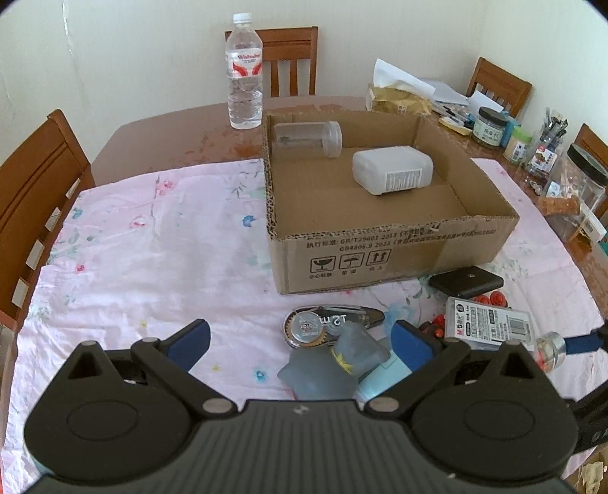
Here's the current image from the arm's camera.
Prompt: How far away from the viewer does pixel <271, 405> sit?
(A) 108 mm
(B) 59 mm
(C) 196 mm
Response: (B)

Prompt: Does pixel <492, 445> or pixel <177, 149> sit farther from the camera?
(A) pixel <492, 445>
(B) pixel <177, 149>
Response: (B)

Prompt: I want to know how far pixel <389, 376> is from the camera.
(A) 102 mm
(B) 191 mm
Response: (B)

Prompt: Next, the distance between pixel <177, 149> and pixel <309, 380>.
(A) 436 mm
(B) 615 mm
(C) 1221 mm
(D) 866 mm
Response: (A)

Prompt: which is nearer, pixel <230, 338> or pixel <309, 380>
(A) pixel <230, 338>
(B) pixel <309, 380>
Response: (B)

Prompt: At what distance from the camera does pixel <300, 343> appear?
(A) 494 mm
(B) 225 mm
(C) 1088 mm
(D) 102 mm
Response: (B)

Prompt: how far is pixel <492, 445> from pixel <389, 376> in real life
(A) 76 mm
(B) 164 mm
(C) 352 mm
(D) 757 mm
Response: (B)

